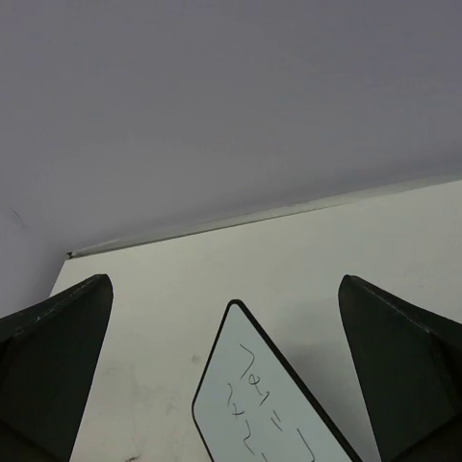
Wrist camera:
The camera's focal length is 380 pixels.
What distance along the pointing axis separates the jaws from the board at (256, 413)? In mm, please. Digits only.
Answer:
28
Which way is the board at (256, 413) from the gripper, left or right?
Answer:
right
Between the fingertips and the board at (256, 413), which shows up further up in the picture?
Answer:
the fingertips
